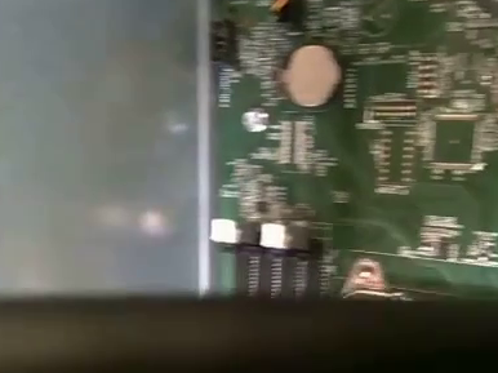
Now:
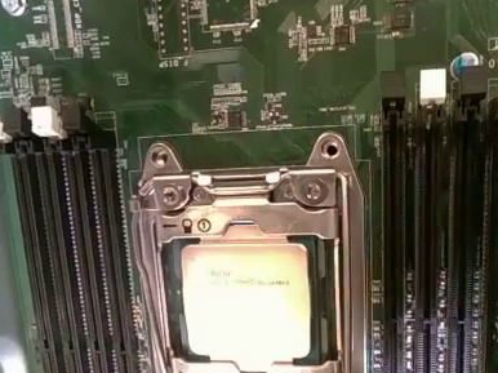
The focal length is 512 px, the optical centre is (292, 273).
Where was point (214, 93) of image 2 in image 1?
[426, 223]
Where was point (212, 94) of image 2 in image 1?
[424, 224]
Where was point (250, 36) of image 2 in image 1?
[471, 177]
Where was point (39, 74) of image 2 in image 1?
[267, 182]
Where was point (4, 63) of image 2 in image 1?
[237, 169]
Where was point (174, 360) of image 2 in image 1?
out of view
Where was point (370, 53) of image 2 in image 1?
out of view
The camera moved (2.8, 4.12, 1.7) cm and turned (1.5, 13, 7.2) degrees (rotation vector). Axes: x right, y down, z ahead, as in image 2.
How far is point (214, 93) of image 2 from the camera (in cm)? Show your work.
Same point in image 1: (426, 223)
Lens distortion: small
Corrected for the turn = (426, 223) rotated by (-1.5, -13, -7.2) degrees = (301, 229)
Shift in y = 229 - 93 = 136 px
Pixels from centre = 229 - 273 = -44 px
Depth = (focal length * move down - pixels from centre * move ahead) / shift = (512 * 4.12 - (-44) * 1.7) / 136 = (2109.44 - (-74.8)) / 136 = 2184.24 / 136 = 16.1 cm
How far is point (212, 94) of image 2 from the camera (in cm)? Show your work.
Same point in image 1: (424, 224)
Lens distortion: small
Corrected for the turn = (424, 224) rotated by (-1.5, -13, -7.2) degrees = (299, 230)
Shift in y = 230 - 94 = 136 px
Pixels from centre = 230 - 273 = -43 px
Depth = (focal length * move down - pixels from centre * move ahead) / shift = (512 * 4.12 - (-43) * 1.7) / 136 = (2109.44 - (-73.1)) / 136 = 2182.54 / 136 = 16.0 cm
